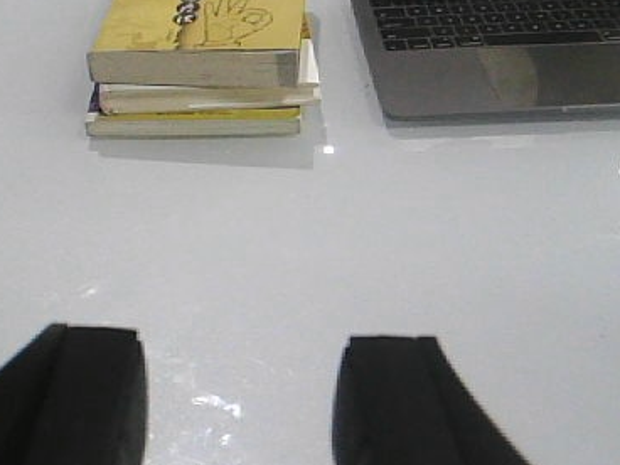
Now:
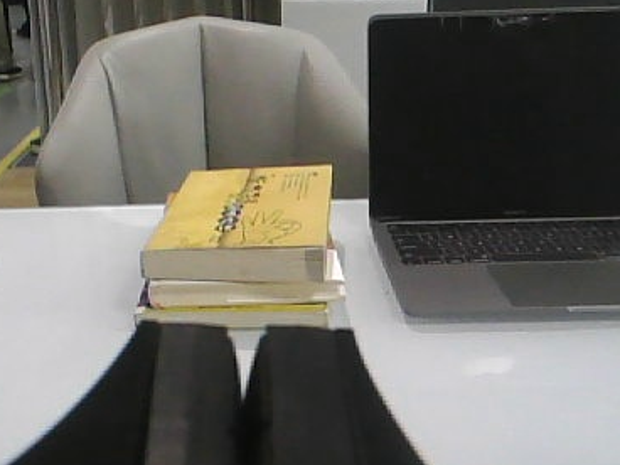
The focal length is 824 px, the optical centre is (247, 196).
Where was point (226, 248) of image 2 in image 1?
[186, 50]
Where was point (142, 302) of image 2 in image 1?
[93, 108]
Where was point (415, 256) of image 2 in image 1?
[399, 39]
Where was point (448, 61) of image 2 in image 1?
out of view
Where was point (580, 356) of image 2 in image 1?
[571, 168]
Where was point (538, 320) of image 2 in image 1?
[529, 122]
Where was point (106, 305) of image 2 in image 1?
[53, 103]
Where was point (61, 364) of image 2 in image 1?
[8, 184]
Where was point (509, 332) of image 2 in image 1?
[497, 138]
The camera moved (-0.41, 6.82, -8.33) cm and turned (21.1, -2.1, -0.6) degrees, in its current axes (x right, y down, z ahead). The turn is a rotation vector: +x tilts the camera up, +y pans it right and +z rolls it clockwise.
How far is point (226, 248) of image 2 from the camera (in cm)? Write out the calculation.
Match in image 1: (186, 50)
Lens distortion: small
Corrected for the turn = (186, 50) rotated by (-21.1, 2.1, 0.6) degrees = (216, 356)
Disparity in y = 356 - 248 = 108 px
Pixels from centre = 356 - 196 = 160 px
Depth = (focal length * move down - pixels from centre * move ahead) / disparity = (824 * 6.82 - 160 * (-8.33)) / 108 = (5619.68 - (-1332.8)) / 108 = 6952.48 / 108 = 64.4 cm
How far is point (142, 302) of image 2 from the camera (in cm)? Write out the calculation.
Match in image 1: (93, 108)
Lens distortion: small
Corrected for the turn = (93, 108) rotated by (-21.1, 2.1, 0.6) degrees = (120, 415)
Disparity in y = 415 - 302 = 113 px
Pixels from centre = 415 - 196 = 219 px
Depth = (focal length * move down - pixels from centre * move ahead) / disparity = (824 * 6.82 - 219 * (-8.33)) / 113 = (5619.68 - (-1824.27)) / 113 = 7443.95 / 113 = 65.9 cm
